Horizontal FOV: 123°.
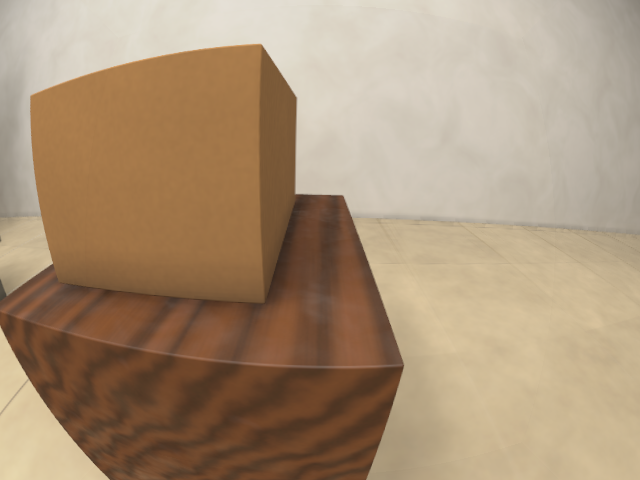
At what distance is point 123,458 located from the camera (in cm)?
25.0

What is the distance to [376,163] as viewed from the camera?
6.024 feet

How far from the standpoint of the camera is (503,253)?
1452 millimetres

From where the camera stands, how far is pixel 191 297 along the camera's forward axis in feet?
0.781

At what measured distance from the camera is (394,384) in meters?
0.183

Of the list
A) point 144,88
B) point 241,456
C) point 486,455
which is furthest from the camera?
point 486,455

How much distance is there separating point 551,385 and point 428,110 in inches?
65.76

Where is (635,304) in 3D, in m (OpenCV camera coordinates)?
(1.563, 0.320, 0.859)

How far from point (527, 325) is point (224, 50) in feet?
3.685

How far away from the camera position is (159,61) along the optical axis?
0.555ft

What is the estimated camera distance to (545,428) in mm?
457

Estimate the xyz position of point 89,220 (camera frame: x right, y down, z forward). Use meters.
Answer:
(-0.206, -0.017, 0.212)

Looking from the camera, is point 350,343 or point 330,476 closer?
point 350,343

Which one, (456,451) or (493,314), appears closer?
(456,451)

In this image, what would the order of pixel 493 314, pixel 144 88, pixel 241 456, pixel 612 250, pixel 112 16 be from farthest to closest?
pixel 612 250, pixel 112 16, pixel 493 314, pixel 241 456, pixel 144 88

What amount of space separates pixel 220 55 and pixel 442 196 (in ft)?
6.463

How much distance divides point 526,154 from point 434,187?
81.8 cm

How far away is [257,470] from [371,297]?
211 mm

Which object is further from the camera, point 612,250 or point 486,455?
point 612,250

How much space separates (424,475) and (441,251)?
3.911 ft

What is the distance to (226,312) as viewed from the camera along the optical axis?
226 mm

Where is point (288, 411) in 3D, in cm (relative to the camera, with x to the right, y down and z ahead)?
(-2.3, 12.5, 19.3)

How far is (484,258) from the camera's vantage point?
1.384m
